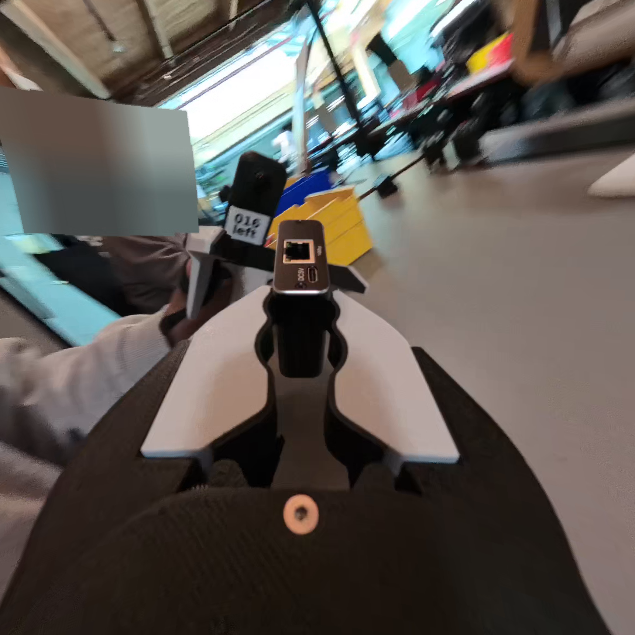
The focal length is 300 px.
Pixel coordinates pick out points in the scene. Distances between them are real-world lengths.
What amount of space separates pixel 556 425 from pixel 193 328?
25.0cm

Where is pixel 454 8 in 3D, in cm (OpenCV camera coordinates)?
(75.2, -171.8, 164.7)

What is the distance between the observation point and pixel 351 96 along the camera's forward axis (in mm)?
1484

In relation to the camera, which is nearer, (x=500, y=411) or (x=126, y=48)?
(x=500, y=411)

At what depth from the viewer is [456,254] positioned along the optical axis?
35.2 centimetres

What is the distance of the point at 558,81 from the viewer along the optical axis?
5.712ft

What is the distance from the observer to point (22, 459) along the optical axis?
24.0 cm

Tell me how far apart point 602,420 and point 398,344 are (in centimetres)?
14.0

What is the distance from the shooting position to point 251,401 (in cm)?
7.5

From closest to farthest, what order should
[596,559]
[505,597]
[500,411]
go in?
[505,597] < [596,559] < [500,411]

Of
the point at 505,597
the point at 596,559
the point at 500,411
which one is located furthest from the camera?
the point at 500,411

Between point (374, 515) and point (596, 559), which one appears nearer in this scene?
point (374, 515)

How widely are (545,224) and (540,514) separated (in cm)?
34.3

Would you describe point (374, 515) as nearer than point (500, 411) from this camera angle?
Yes

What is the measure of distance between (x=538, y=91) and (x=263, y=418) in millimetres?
3196

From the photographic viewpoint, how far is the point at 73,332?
11.700ft

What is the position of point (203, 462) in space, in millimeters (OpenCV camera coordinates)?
(-25, 31, 63)

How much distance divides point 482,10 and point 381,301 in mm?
2304

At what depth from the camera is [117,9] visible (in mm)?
3494

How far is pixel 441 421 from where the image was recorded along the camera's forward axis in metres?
0.074

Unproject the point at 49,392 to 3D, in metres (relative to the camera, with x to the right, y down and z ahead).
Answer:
(-0.268, 0.075, 0.285)

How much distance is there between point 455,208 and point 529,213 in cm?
12.5

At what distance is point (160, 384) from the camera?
7.8 cm
